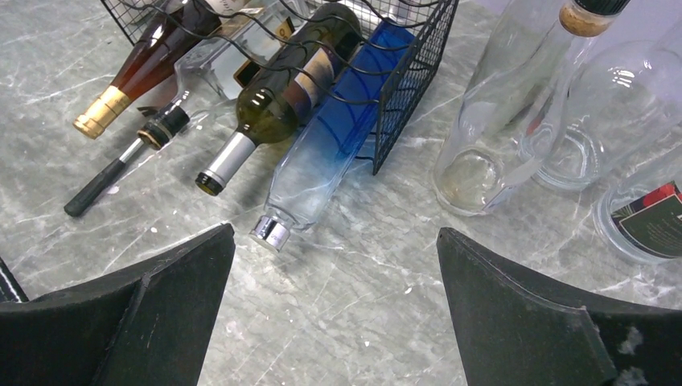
**Question:** depth of the surface at <467, 203>
Answer in millimetres. Reply in plain English.
**Answer:** Around 392 mm.

**Question:** I need to know which is nearer the camera, the surface at <549, 316> or the surface at <213, 294>. Reply in plain English.
**Answer:** Should be the surface at <549, 316>.

**Question:** What's the spatial distance between the surface at <621, 167> and the surface at <213, 294>? Answer in millimetres. Reply in plain English.
**Answer:** About 498 mm, straight-line.

**Question:** In this picture, how far from the camera is the surface at <94, 66>? Answer in millimetres. Reply in plain English.
**Answer:** Looks like 497 mm.

**Question:** How much deeper does the surface at <621, 167> sit in the image than the surface at <550, 95>? Answer in millimetres. Reply in plain English.
**Answer:** Depth difference is 177 mm.

**Question:** At what distance from the camera does the surface at <153, 264> appear? Answer in millimetres. Reply in plain English.
**Answer:** It's about 98 mm away.

**Question:** Judging from the image, how far is the surface at <549, 316> from the surface at <153, 264>? Answer in millimetres. Reply in plain English.
**Answer:** Best guess: 99 mm.

